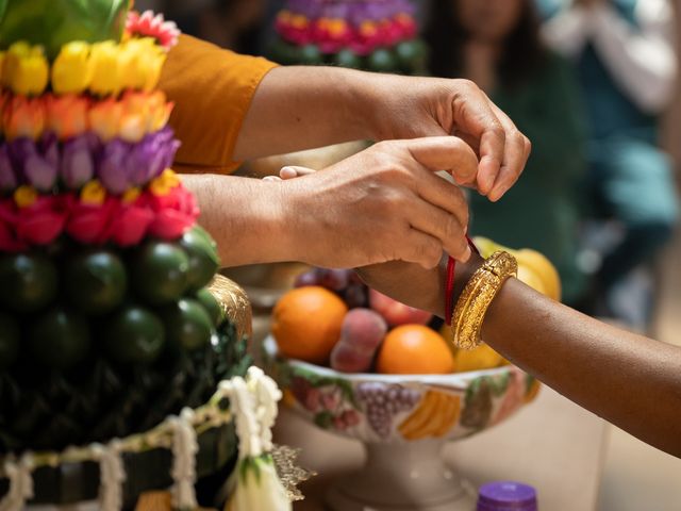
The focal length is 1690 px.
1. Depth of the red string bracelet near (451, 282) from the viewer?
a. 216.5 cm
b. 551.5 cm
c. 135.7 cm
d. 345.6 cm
c
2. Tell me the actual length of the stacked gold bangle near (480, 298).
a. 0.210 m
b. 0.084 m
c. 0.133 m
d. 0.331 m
b
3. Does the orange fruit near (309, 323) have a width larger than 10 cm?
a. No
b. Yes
a
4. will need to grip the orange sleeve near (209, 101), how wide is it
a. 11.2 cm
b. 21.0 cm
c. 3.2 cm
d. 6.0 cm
a
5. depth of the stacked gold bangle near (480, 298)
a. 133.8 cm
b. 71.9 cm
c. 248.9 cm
a
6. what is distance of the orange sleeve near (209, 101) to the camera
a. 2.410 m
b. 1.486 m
b
